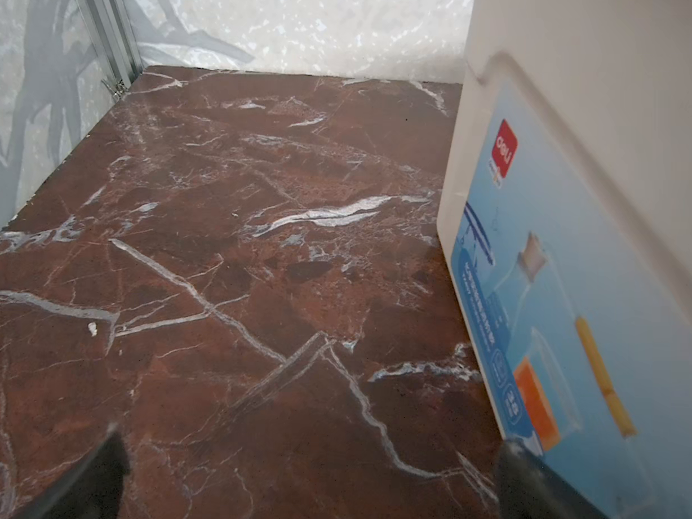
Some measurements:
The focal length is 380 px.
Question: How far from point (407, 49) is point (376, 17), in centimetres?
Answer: 4.4 cm

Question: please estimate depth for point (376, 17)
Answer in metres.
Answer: It's 0.380 m away.

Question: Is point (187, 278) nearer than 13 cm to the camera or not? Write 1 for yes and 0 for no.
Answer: 0

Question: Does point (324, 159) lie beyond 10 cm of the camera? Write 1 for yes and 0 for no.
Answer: 1

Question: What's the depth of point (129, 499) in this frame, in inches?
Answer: Close to 5.9 in.

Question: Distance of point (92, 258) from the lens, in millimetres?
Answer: About 221 mm from the camera.

